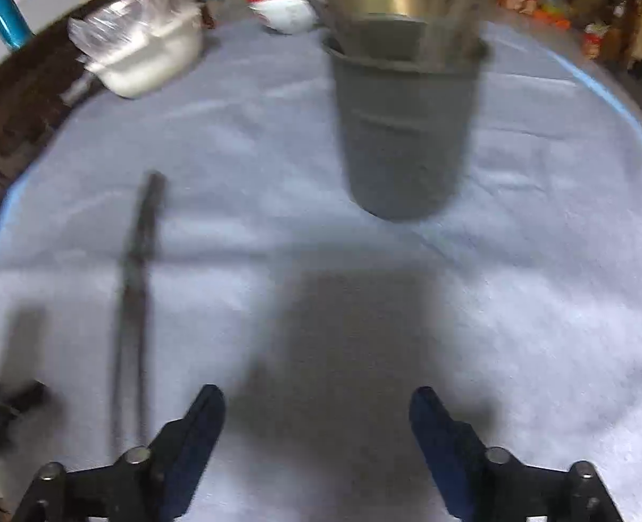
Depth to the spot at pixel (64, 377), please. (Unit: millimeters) The distance between the lens and the spot at pixel (64, 377) is 164 mm.
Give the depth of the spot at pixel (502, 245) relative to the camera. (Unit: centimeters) The spot at pixel (502, 245) sits 16.9 cm from the camera.
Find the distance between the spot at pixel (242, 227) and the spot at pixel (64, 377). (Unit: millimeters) Straight-line distance, the spot at pixel (242, 227) to the spot at pixel (64, 377): 165 mm.
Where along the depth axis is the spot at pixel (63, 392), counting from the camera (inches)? The camera is separated from the spot at pixel (63, 392) by 6.2 in.
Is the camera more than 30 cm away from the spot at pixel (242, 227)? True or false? False.
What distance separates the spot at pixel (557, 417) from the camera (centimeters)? Along the camera's viewing axis, the spot at pixel (557, 417) is 11.6 cm out.
